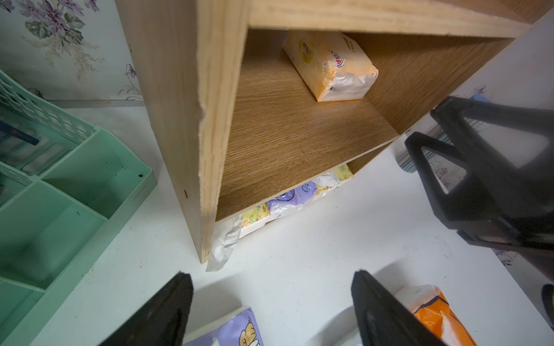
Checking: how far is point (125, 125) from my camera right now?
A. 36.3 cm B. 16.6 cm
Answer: A. 36.3 cm
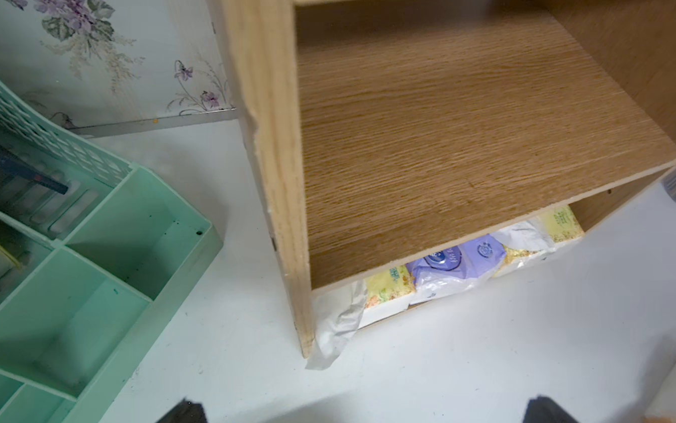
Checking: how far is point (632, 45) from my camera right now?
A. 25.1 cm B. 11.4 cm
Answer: A. 25.1 cm
